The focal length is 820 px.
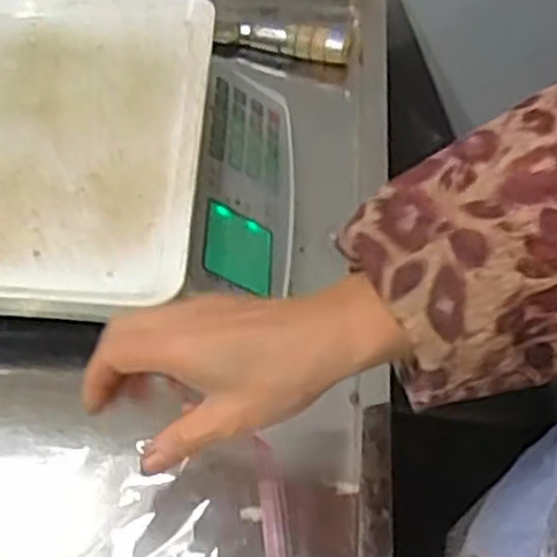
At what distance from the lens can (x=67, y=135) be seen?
1.769 ft

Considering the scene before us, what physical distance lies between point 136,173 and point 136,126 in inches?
1.87

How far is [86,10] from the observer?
1.973ft

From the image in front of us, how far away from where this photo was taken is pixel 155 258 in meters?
0.485

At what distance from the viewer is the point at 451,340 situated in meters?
0.361

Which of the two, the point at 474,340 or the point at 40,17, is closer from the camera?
the point at 474,340

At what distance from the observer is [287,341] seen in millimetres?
382

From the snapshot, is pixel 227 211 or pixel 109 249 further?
pixel 227 211

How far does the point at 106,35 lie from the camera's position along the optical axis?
23.12 inches

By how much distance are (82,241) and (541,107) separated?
0.256 metres

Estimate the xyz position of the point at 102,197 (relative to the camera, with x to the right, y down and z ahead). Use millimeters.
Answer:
(-110, -51, 510)

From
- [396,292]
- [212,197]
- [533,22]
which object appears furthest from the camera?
[533,22]

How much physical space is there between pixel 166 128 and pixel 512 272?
266 millimetres

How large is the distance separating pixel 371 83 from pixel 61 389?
1.246ft

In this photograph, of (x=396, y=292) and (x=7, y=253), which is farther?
(x=7, y=253)

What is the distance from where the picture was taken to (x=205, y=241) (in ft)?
1.703

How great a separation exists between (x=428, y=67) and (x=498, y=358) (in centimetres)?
60.2

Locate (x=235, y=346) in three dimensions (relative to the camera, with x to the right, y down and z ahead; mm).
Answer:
(-21, 32, 383)

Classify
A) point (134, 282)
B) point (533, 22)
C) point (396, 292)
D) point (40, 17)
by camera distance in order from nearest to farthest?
1. point (396, 292)
2. point (134, 282)
3. point (40, 17)
4. point (533, 22)

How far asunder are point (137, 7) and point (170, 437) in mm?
355

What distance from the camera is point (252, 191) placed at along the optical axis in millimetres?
565

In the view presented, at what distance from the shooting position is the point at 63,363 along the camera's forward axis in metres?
0.539

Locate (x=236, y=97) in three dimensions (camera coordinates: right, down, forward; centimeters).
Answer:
(-3.3, -13.2, 61.8)
